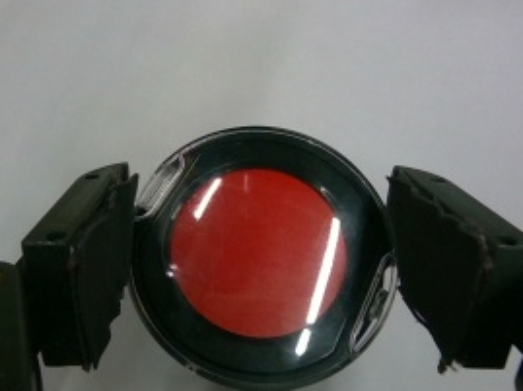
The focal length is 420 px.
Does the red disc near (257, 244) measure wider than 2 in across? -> Nope
